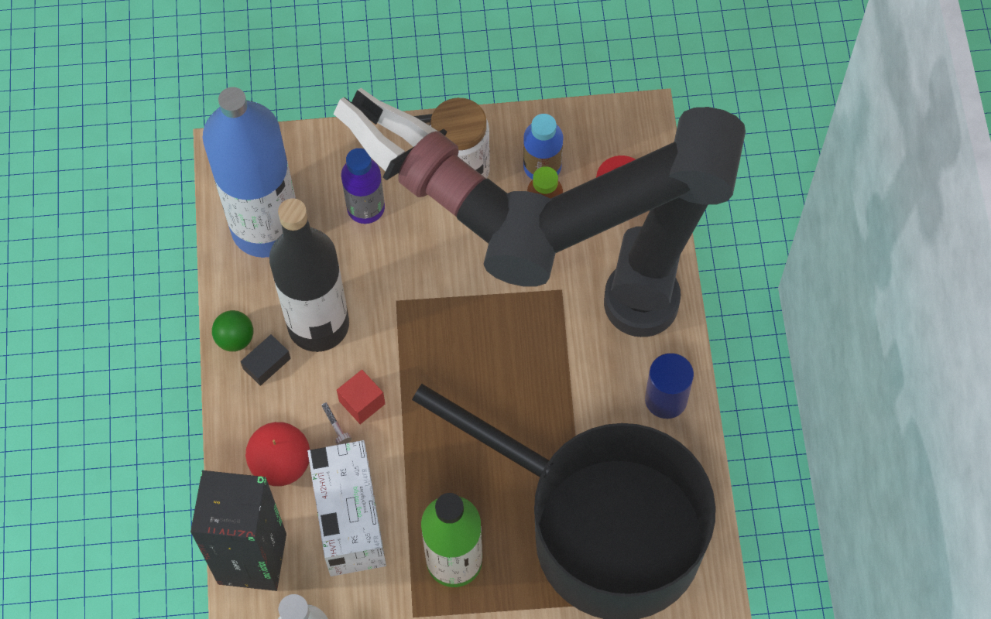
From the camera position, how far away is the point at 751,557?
9.423ft

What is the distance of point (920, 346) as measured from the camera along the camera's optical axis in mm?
2187

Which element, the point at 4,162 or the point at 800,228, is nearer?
the point at 800,228

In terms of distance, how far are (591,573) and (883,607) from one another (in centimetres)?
54.4

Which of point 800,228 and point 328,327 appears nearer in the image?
point 328,327

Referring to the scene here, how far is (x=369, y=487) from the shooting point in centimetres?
211.6

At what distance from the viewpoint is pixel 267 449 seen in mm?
2145

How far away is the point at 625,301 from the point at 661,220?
0.194m

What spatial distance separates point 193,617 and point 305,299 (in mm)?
891

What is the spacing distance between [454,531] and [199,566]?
0.977 meters

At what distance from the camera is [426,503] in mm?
2187

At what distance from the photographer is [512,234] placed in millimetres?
1914

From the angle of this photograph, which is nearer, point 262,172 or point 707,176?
point 707,176

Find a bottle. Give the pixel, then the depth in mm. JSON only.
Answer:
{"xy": [362, 187], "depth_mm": 2254}

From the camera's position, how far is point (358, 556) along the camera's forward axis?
6.901 ft

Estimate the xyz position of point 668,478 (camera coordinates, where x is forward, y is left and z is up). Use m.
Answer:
(2.193, -0.203, -0.198)

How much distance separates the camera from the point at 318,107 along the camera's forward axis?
3200 millimetres

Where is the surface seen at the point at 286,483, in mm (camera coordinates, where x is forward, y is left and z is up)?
(2164, 242, -201)
